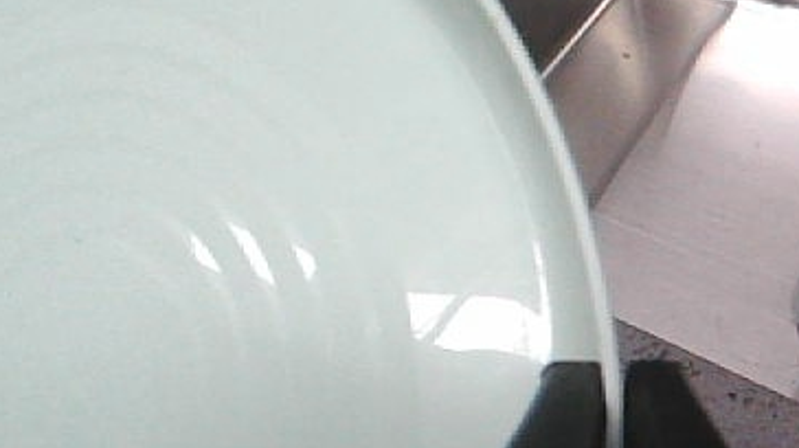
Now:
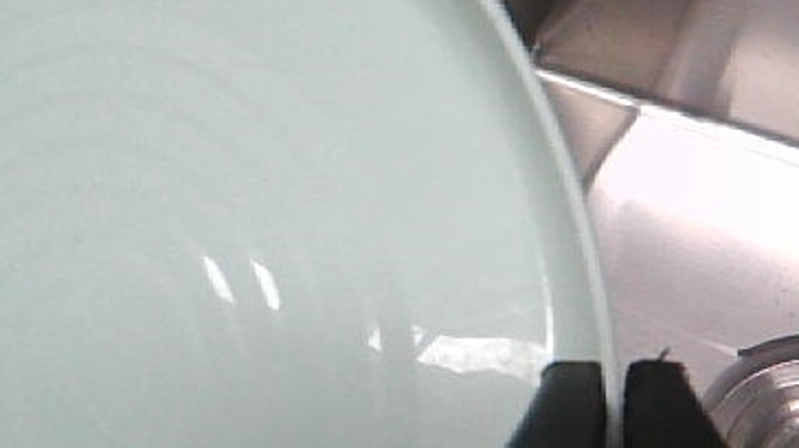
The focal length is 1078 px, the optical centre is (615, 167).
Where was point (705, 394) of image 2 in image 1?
out of view
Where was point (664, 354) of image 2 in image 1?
[785, 217]
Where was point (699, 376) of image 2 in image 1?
out of view
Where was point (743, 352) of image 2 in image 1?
out of view
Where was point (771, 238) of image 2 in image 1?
out of view
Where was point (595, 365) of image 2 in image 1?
on the gripper
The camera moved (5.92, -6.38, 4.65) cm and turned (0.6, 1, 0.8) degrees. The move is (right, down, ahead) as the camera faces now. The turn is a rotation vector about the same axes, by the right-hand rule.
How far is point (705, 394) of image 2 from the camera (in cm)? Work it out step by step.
Same point in image 1: out of view, so can't triangulate
Depth ≈ 53.6 cm
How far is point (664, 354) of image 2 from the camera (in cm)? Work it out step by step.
Same point in image 1: (785, 217)
Lens distortion: small
Corrected for the turn = (785, 217) rotated by (-0.6, -1, -0.8) degrees = (767, 226)
Disparity in y = 226 − 354 = -128 px
Pixels from centre = 226 − 167 = 59 px
Depth = (focal length × move down − pixels from centre × move ahead) / disparity = (1078 × (-6.38) − 59 × 4.65) / (-128) = (-6877.64 − 274.35) / (-128) = -7151.99 / (-128) = 55.9 cm
